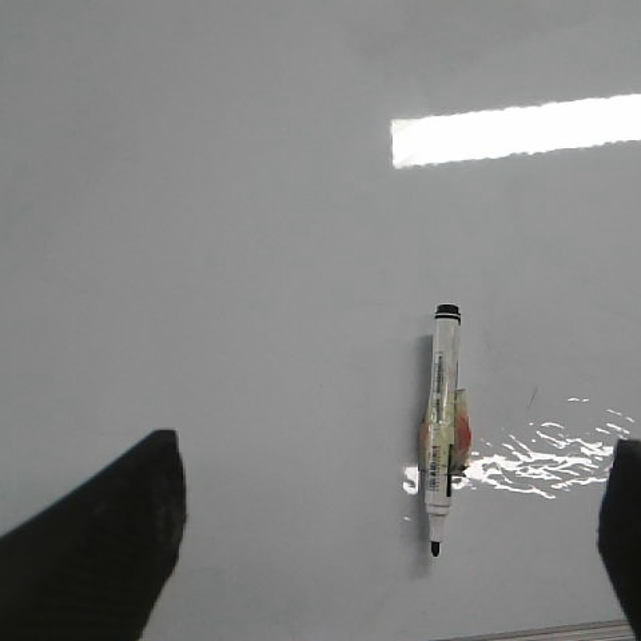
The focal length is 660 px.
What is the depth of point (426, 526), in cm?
37.6
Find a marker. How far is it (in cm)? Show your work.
Location: (440, 421)
Edge pixels: (434, 554), (445, 305)
Span in the image = √((445 − 434)² + (554 − 305)²) = 249 px
Physical span ≈ 13.7 cm
Depth = focal length × physical span ÷ span in the image = 660 × 13.7 ÷ 249 = 36.3 cm
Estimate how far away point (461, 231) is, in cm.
43.1
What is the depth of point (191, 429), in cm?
38.2
